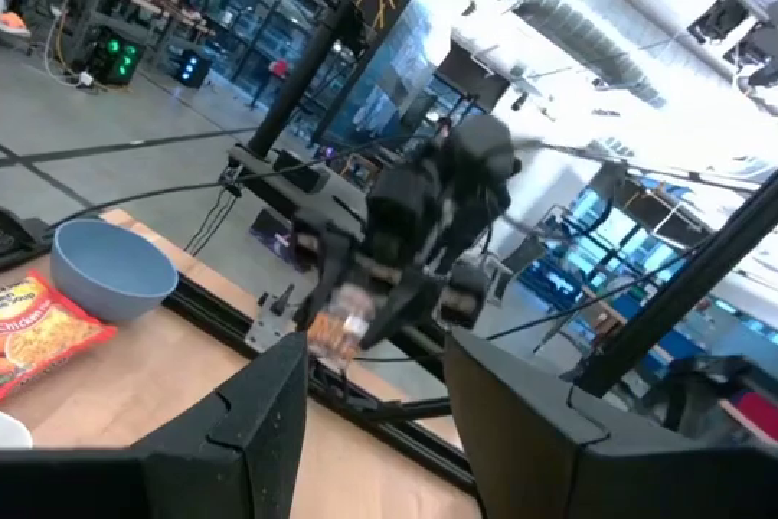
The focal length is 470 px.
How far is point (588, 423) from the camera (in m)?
0.063
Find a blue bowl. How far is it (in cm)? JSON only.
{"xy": [115, 274], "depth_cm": 60.6}
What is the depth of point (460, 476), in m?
0.722
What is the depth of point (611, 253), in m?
4.517
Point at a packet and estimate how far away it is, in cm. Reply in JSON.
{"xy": [0, 336], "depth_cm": 41.9}
